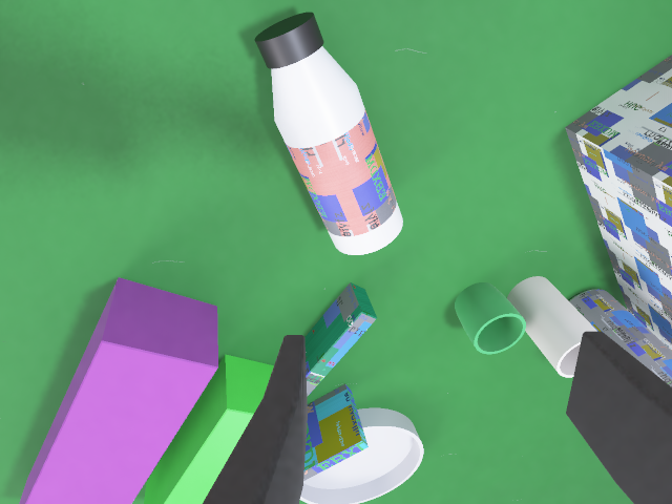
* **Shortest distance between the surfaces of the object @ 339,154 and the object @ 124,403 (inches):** 4
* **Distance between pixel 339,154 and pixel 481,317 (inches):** 7
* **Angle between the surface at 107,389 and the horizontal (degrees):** 0
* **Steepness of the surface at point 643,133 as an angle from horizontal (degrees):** 90
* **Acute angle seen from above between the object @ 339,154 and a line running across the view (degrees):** 69
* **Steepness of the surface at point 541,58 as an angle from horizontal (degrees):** 0
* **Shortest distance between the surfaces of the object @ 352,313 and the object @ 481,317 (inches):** 3
